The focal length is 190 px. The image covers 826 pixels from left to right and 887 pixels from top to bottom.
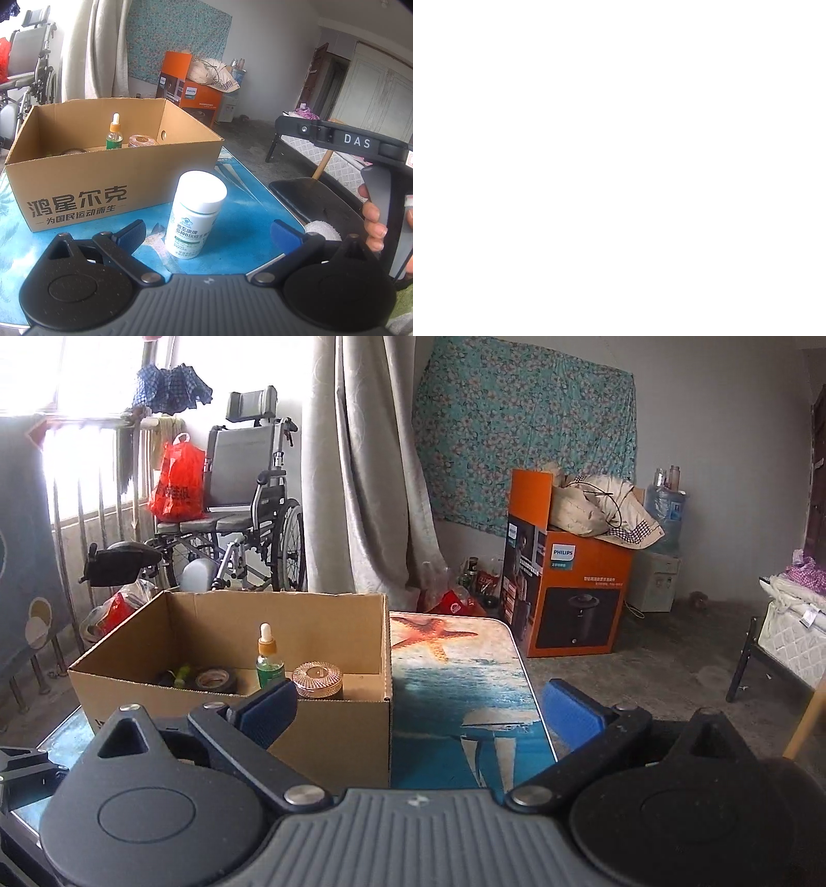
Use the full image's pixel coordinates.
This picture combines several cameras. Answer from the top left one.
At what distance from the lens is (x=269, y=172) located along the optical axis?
165.1 cm

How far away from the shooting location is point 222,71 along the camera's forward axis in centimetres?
152.8

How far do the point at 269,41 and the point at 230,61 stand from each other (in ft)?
2.666

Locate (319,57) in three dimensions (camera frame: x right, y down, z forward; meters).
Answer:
(2.165, -2.305, 2.760)

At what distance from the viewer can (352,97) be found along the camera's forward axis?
2.668m

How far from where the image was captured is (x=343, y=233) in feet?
1.513

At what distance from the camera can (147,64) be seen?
172.1 centimetres

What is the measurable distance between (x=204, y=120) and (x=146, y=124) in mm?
1316

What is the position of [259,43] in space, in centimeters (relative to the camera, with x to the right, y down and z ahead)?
(74.4, -190.8, 222.9)

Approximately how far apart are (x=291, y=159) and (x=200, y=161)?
204.5cm

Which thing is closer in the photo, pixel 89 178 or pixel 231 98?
pixel 89 178

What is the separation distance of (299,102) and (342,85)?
41.19 inches

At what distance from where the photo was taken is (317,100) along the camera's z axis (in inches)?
137.28

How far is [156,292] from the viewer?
0.170ft

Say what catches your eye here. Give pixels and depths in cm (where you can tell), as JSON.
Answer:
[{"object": "white cloth", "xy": [321, 230]}, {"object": "copper-lidded jar", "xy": [142, 141]}, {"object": "blue printed table", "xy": [240, 233], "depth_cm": 31.3}, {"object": "open cardboard box", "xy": [103, 178], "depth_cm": 20.7}, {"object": "green dropper bottle", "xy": [114, 134], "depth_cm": 32.9}, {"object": "black stool", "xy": [315, 199], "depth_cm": 59.6}]

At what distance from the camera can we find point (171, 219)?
0.697 ft

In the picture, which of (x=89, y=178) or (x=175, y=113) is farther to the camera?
(x=175, y=113)

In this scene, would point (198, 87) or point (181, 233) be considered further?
point (198, 87)
